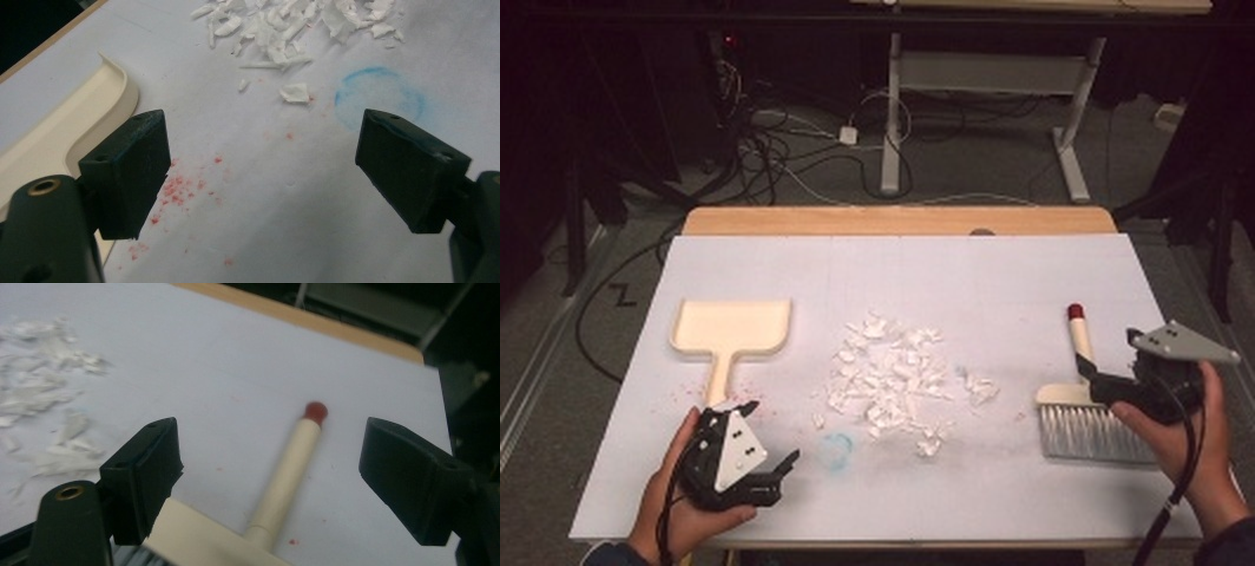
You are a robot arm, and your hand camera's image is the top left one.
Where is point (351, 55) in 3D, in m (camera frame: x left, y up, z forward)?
(-0.067, 0.056, 0.168)

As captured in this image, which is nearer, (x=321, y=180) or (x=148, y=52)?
(x=321, y=180)

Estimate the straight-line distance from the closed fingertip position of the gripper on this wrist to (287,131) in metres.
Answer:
0.049

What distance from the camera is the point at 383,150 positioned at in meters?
0.089

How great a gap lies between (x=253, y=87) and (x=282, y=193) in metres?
0.081

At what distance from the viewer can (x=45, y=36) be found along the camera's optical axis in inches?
53.85

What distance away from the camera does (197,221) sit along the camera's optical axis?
5.56 inches

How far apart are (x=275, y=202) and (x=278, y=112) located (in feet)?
0.191

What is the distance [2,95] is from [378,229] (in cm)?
41.4

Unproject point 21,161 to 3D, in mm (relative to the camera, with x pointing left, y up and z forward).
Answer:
(198, -18, 221)

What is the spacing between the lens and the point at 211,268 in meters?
0.126

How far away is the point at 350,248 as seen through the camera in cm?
11.2

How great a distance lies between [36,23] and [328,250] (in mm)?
1790

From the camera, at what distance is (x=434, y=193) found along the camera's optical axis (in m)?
0.071

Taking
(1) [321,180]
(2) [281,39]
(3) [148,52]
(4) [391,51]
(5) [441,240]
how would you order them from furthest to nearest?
1. (3) [148,52]
2. (2) [281,39]
3. (4) [391,51]
4. (1) [321,180]
5. (5) [441,240]

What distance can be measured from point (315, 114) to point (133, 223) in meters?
0.114

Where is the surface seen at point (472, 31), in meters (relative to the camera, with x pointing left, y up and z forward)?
(-0.130, 0.065, 0.149)

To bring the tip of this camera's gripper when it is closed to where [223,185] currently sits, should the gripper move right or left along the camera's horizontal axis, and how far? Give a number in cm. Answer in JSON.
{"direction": "left", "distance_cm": 2.0}

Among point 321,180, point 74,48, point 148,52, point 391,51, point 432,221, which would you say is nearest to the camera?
point 432,221

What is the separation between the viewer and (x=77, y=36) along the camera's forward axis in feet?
1.088

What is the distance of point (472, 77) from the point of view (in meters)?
0.135

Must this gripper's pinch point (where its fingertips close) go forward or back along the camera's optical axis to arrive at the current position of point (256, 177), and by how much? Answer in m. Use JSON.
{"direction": "forward", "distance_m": 0.036}

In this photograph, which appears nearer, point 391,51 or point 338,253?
point 338,253

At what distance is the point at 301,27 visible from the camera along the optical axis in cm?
19.1

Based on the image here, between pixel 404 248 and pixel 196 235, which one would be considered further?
pixel 196 235

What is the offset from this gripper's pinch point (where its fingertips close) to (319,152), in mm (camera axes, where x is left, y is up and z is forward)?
(-33, -11, 32)

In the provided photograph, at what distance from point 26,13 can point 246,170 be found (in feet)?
5.659
